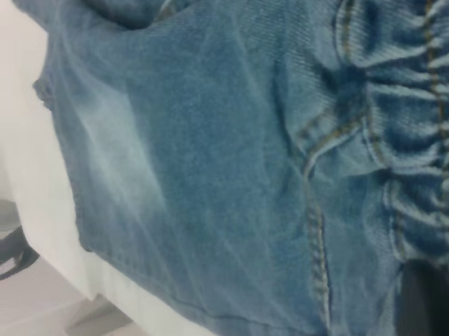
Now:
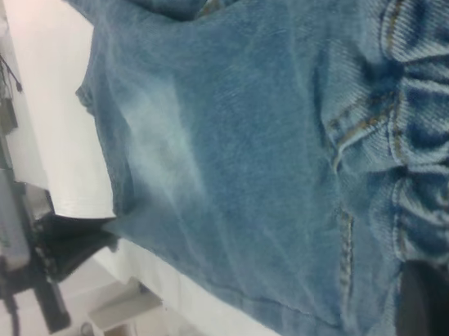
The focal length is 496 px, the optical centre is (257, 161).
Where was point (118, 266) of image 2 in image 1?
[86, 283]
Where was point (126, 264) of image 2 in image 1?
[94, 280]
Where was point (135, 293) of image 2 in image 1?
[110, 309]
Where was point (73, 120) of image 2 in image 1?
[37, 133]
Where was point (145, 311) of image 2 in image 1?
[123, 325]
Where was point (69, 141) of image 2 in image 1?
[34, 155]
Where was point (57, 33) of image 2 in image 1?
[19, 44]
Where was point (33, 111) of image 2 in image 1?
out of view
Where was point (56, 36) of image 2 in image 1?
[18, 48]
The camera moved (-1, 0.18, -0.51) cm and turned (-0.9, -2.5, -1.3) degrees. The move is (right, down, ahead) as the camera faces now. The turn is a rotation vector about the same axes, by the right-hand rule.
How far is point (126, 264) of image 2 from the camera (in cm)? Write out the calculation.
In image 1: (94, 280)
Lens distortion: small
Corrected for the turn = (94, 280) rotated by (0.9, 2.5, 1.3) degrees = (116, 267)
Disparity in x = 116 - 126 = -10 px
Pixels from centre = 116 - 257 = -141 px
Depth = (focal length * move right - pixels from centre * move ahead) / disparity = (496 * (-1) - (-141) * (-0.51)) / (-10) = (-496 - 71.91) / (-10) = -567.91 / (-10) = 56.8 cm
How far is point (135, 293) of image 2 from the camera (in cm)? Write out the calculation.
In image 1: (110, 309)
Lens distortion: small
Corrected for the turn = (110, 309) rotated by (0.9, 2.5, 1.3) degrees = (131, 296)
Disparity in x = 131 - 135 = -4 px, too small to triangulate
Estimated depth ≈ 325.7 cm
